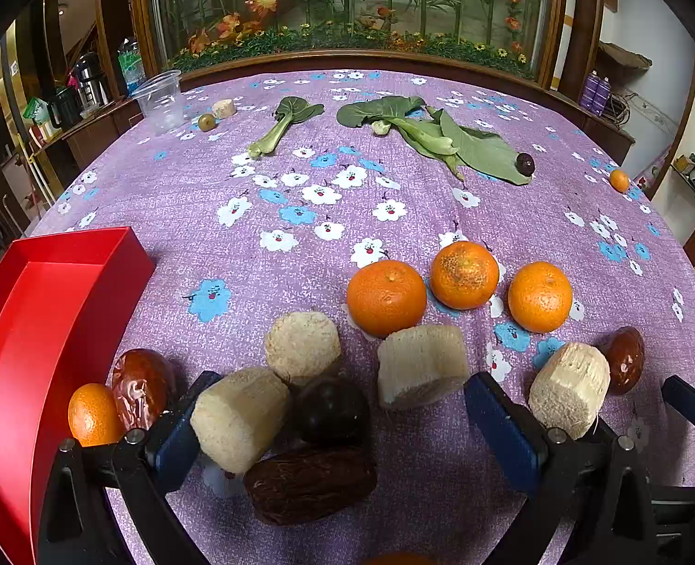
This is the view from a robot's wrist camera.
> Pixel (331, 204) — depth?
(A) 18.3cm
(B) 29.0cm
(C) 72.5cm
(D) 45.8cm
A
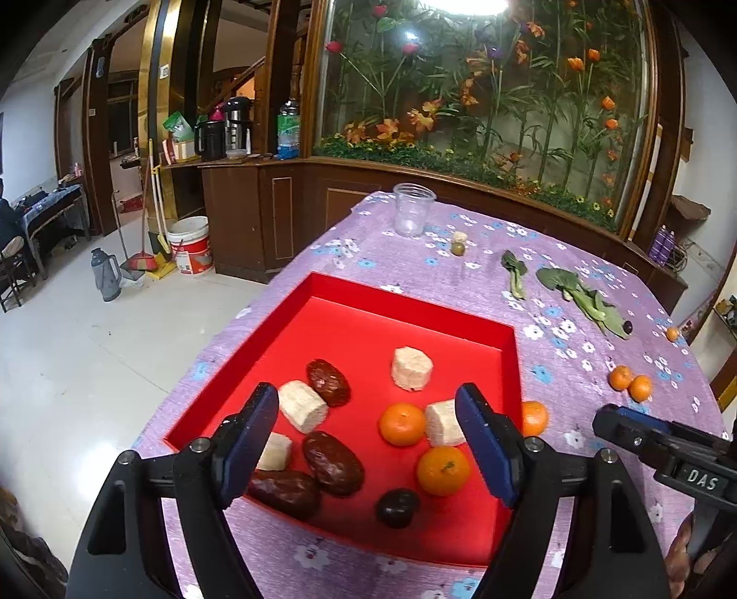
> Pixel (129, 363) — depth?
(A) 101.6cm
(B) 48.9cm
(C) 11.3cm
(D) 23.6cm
A
